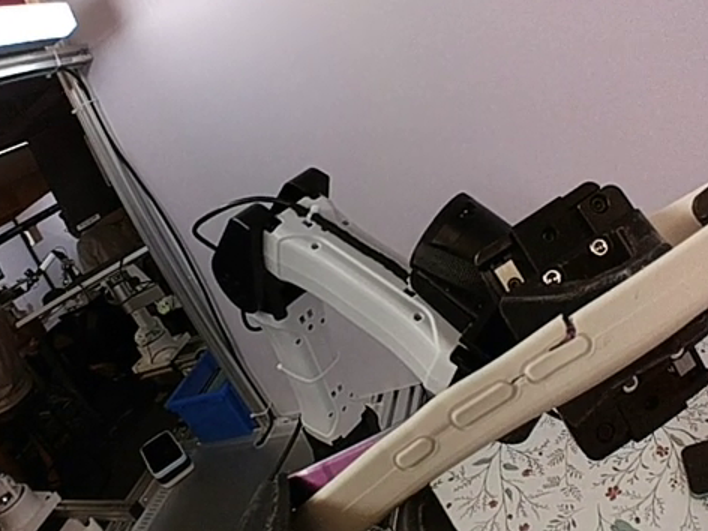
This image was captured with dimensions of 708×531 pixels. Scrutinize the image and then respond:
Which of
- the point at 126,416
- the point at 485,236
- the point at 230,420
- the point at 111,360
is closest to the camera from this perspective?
the point at 485,236

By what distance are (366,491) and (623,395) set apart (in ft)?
0.457

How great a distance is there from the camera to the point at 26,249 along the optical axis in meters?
3.401

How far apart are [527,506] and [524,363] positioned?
1.761 feet

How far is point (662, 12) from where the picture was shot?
511 millimetres

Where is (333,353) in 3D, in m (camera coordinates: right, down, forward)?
(-0.021, 0.093, 0.536)

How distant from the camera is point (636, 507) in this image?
0.439 metres

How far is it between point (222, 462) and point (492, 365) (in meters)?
0.890

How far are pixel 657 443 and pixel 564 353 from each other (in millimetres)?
558

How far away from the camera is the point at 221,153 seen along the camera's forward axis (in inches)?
28.54

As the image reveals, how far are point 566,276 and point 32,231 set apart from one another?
167.72 inches

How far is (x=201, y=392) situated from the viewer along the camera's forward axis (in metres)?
0.941

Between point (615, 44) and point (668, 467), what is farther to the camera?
point (615, 44)

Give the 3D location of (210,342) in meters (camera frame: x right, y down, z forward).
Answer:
(-0.247, 0.135, 0.856)

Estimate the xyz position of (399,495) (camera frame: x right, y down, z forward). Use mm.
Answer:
(8, 41, 85)

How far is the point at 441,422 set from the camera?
8.3 centimetres

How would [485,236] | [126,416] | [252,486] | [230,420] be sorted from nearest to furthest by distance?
1. [485,236]
2. [252,486]
3. [230,420]
4. [126,416]

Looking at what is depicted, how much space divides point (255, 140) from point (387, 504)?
67.4 cm

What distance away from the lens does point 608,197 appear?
0.184 meters

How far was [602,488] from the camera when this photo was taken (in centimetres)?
48.6

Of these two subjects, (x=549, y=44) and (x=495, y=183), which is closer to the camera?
(x=549, y=44)

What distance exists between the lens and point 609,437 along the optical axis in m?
0.176

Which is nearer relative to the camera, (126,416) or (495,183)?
(495,183)
